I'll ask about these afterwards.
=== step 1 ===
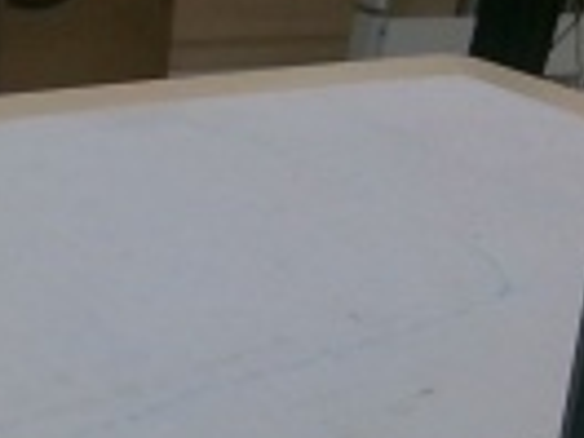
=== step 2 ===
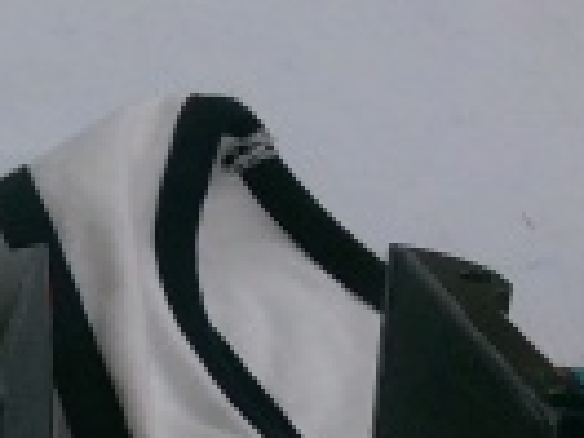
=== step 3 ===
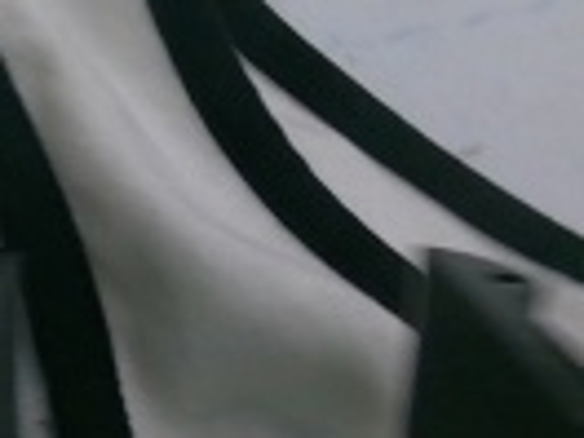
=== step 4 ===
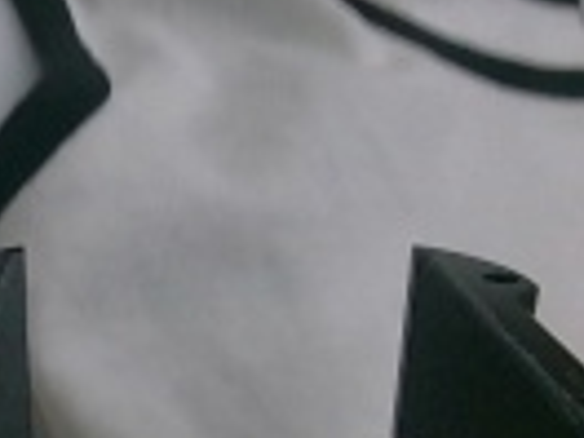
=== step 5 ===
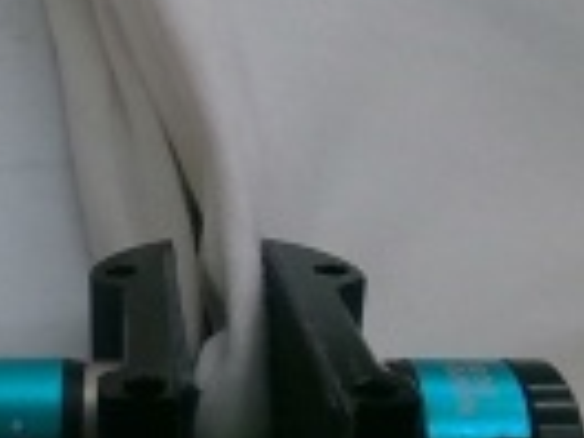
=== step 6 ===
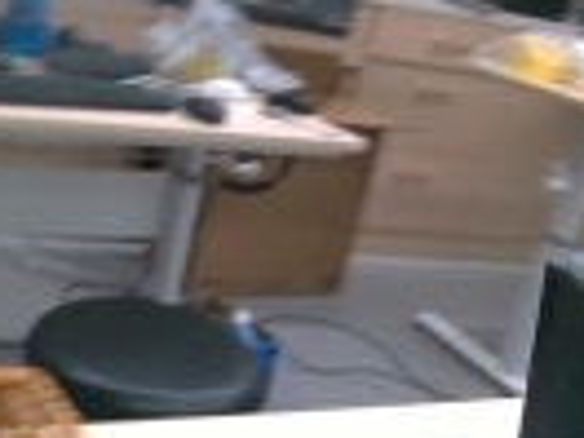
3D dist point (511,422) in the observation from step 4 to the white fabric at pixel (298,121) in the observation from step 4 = 0.101 m
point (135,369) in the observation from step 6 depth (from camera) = 1.134 m
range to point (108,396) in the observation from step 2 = 0.160 m
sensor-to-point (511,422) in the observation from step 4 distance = 0.088 m
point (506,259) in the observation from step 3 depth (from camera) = 0.151 m
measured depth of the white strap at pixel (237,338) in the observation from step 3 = 0.112 m
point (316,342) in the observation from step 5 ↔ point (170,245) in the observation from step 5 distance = 0.025 m
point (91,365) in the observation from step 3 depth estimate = 0.097 m
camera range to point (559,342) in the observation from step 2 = 0.226 m
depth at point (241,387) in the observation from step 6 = 1.170 m
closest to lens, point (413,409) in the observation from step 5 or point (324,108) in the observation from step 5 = point (413,409) in the observation from step 5
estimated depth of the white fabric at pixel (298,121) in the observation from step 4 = 0.180 m
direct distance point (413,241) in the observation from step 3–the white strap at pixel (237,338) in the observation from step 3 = 0.041 m
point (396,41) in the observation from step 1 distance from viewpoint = 2.233 m
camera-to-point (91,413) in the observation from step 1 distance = 0.218 m
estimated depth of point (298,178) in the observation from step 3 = 0.138 m
